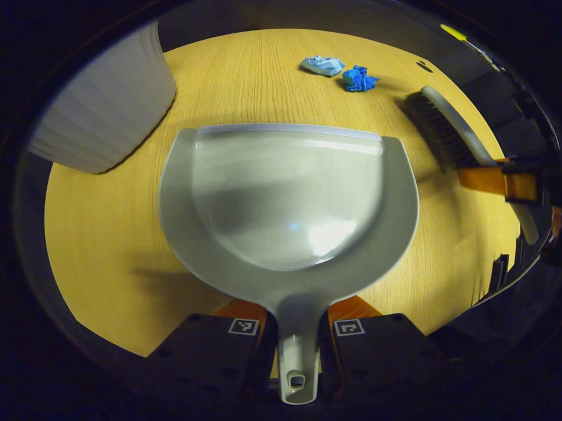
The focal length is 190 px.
### Quick check: how far is the grey dustpan seen at <288, 199> from point <174, 209>?
8.5 cm

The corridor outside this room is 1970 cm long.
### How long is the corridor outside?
1970 cm

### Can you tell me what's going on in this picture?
A gripper holds a grey dustpan over a wooden table, with a brush on the right, crumpled blue scraps near the top and a white ribbed container on the left.

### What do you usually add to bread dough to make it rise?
Yeast

### Tell me if the grey dustpan seen at <288, 199> is beyond 5.7 cm from the camera. Write 1 for yes and 0 for no.
1

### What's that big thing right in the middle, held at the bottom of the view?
It is a grey dustpan.

### What's the camera depth reading for point <289, 195>?
14.1 cm

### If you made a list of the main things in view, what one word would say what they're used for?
Cleaning

